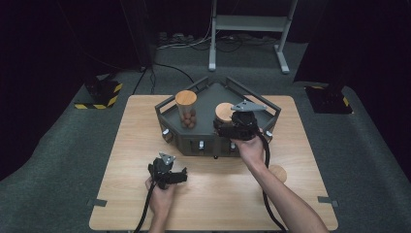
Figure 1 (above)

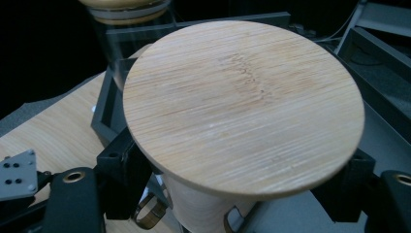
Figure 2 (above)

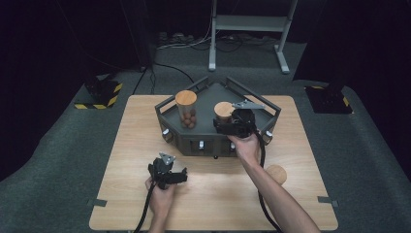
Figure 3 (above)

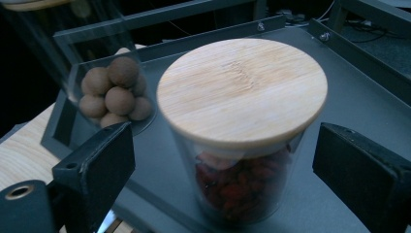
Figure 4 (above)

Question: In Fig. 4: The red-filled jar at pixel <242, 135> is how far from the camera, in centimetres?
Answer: Approximately 6.7 centimeters.

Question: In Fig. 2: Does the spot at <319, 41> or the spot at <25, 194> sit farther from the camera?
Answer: The spot at <319, 41>.

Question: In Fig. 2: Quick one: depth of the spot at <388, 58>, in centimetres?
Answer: Approximately 21.2 centimeters.

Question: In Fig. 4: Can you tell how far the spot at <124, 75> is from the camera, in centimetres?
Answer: Approximately 15.6 centimeters.

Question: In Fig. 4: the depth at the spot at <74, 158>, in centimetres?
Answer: Approximately 6.5 centimeters.

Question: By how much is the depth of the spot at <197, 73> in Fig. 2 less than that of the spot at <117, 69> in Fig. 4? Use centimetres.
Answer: 8.4 centimeters.

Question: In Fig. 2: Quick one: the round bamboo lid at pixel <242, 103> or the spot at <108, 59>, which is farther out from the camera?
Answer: The spot at <108, 59>.

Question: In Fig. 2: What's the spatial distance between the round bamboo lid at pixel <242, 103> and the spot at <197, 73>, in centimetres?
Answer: Approximately 1.8 centimeters.

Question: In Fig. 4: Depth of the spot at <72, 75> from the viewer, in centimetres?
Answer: Approximately 14.2 centimeters.

